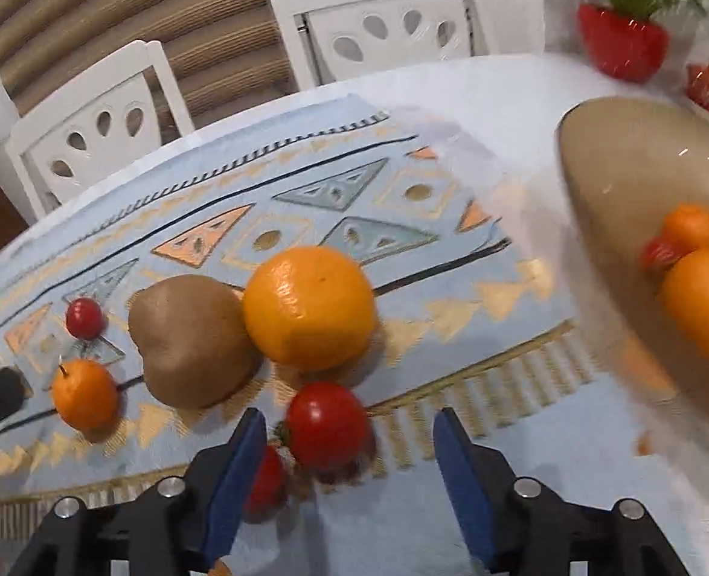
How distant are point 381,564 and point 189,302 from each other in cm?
13.0

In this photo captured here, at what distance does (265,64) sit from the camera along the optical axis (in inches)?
56.26

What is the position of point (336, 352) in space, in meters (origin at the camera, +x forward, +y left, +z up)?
(0.147, 0.007, -0.026)

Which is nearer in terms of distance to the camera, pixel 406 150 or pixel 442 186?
pixel 442 186

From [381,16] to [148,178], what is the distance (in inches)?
17.47

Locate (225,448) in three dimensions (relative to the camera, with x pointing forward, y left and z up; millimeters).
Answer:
(89, 35, -42)

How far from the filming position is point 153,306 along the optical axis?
144 mm

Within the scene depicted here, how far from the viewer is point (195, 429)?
158 millimetres

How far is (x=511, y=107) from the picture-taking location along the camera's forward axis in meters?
0.342

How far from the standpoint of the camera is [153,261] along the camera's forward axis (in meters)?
0.245

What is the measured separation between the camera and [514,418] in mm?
134

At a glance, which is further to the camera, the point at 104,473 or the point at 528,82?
the point at 528,82

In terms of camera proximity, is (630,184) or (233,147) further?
(233,147)

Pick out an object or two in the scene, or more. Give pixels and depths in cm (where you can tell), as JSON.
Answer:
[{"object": "kiwi", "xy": [194, 342], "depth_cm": 14.1}, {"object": "brown glass bowl", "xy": [608, 179]}, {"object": "tomato", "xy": [327, 426], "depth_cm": 12.1}, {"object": "patterned cloth", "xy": [409, 559], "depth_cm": 10.7}, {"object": "desk", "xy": [499, 88], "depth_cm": 38.1}]

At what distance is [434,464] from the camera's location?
0.426 ft

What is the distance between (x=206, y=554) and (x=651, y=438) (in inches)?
6.46

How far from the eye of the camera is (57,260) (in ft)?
0.939

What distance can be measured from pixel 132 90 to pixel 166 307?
0.594 metres
